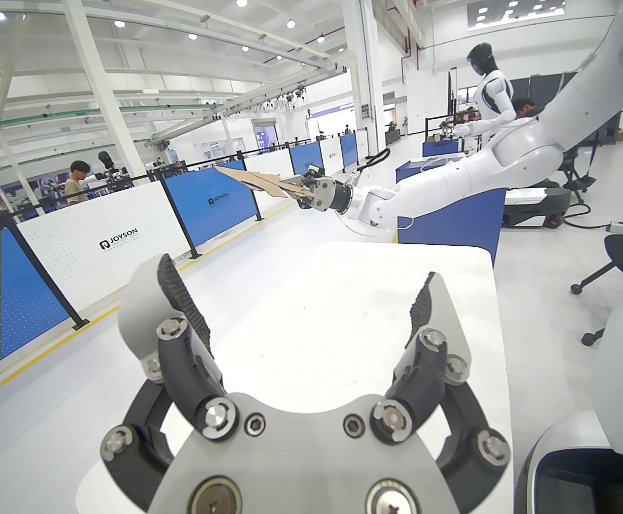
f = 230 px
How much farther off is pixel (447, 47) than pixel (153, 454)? ~5.36 m
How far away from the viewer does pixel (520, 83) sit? ~3.65 m
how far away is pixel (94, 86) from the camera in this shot ~2.17 m
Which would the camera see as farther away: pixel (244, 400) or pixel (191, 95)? pixel (191, 95)
